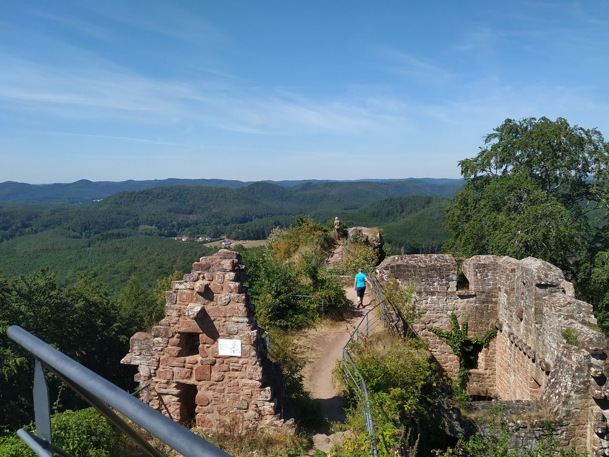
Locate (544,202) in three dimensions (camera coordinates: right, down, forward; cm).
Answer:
(1072, -115, 1689)

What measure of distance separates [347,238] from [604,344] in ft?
48.1

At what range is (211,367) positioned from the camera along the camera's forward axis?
6.28m

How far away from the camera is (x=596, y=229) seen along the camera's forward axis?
1845cm

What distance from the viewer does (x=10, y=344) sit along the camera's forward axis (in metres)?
18.1

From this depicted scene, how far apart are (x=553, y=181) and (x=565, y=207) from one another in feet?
8.43

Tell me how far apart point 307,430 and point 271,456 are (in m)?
1.27

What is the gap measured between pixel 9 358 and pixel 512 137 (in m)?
26.3

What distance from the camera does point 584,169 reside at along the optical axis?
58.3 feet

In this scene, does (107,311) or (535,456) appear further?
(107,311)

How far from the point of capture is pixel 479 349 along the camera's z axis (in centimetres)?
1131

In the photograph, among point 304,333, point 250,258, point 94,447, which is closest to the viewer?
point 94,447

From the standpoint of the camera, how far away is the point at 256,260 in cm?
1391

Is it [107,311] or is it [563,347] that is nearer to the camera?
[563,347]

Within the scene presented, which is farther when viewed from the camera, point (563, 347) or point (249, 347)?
point (563, 347)

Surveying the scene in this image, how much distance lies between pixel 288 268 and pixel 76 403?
14.7m

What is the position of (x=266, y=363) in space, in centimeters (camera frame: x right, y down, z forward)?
(-67, 238, 665)

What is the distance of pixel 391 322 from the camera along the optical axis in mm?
10562

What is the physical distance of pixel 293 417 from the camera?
664 cm

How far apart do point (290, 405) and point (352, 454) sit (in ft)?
6.99

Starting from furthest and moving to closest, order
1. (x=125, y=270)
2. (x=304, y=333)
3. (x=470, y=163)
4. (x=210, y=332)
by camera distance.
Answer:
(x=125, y=270) > (x=470, y=163) > (x=304, y=333) > (x=210, y=332)

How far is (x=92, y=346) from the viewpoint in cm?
2291

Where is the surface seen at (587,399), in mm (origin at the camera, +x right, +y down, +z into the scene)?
(5546, 3355, 7414)
